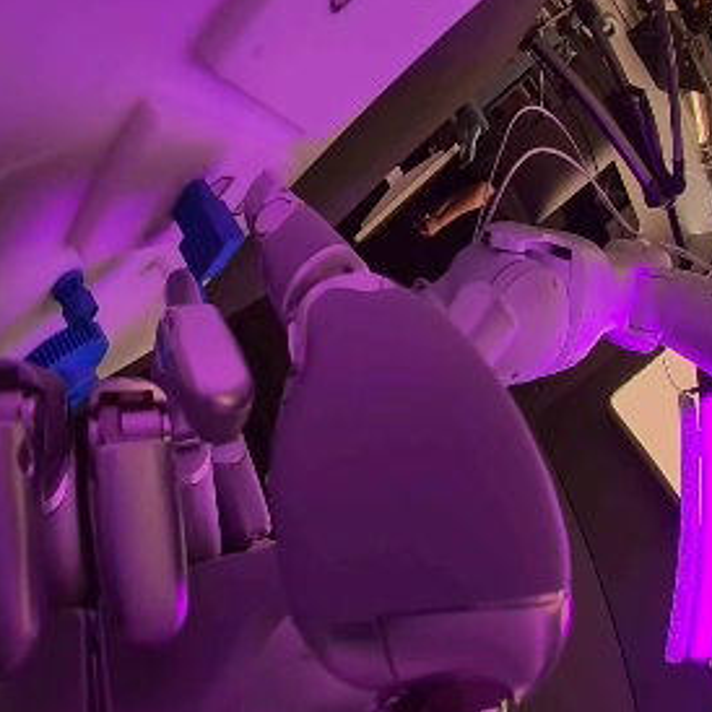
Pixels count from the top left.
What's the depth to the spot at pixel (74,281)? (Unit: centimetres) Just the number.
10.0
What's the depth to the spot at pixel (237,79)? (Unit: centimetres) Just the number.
8.3
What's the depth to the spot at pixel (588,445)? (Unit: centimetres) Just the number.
203.0
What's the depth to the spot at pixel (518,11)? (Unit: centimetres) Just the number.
26.4
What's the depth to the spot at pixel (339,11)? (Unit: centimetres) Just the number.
9.0
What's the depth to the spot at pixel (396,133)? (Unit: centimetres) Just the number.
35.5
